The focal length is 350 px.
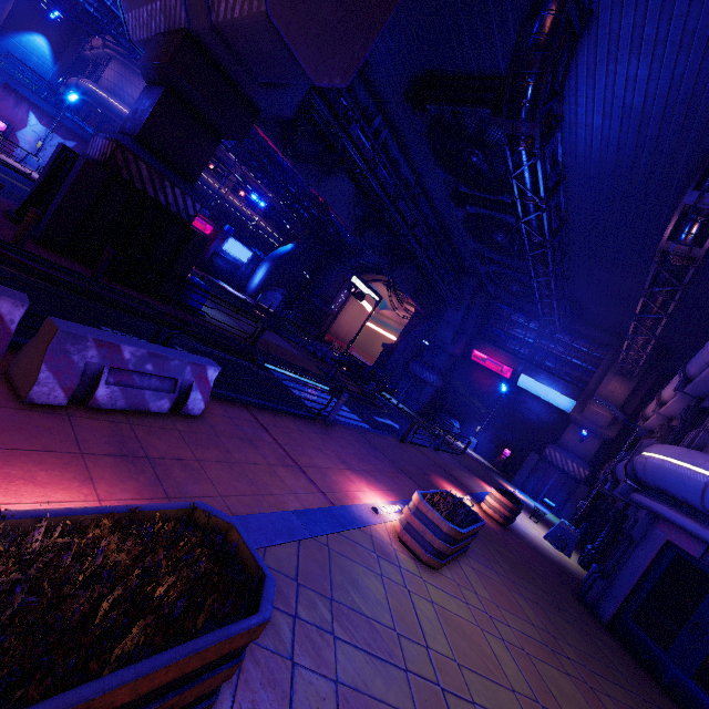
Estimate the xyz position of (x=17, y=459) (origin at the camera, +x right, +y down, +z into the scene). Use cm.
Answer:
(-302, 94, 317)

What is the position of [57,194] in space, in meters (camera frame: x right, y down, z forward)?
(-8.41, -4.53, 10.02)

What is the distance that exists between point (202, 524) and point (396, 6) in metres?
12.7

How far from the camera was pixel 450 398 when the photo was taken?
33375 mm

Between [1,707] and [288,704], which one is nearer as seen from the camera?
[1,707]

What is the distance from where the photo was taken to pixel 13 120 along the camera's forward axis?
2453 cm

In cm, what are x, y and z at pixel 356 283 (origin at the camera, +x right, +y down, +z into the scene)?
(14, -600, 2978)

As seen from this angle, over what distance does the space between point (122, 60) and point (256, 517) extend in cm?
4361

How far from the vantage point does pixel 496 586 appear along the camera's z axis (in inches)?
274

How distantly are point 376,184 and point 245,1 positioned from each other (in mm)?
10203

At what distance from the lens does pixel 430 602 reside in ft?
16.6

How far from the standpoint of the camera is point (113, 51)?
31.4m

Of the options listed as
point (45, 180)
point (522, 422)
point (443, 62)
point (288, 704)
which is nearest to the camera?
point (288, 704)

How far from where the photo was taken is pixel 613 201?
46.0 feet

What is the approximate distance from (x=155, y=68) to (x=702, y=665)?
66.7 ft

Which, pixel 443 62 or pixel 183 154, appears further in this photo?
pixel 443 62

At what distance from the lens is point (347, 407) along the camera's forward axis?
15977 mm

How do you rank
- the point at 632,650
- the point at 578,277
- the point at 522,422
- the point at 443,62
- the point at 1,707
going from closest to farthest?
the point at 1,707 < the point at 632,650 < the point at 443,62 < the point at 578,277 < the point at 522,422

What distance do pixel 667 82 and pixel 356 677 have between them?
1437 cm

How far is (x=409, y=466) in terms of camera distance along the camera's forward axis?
462 inches

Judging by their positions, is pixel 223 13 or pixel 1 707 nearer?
pixel 1 707

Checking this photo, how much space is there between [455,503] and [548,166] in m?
10.8

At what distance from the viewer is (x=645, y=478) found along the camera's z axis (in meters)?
8.97
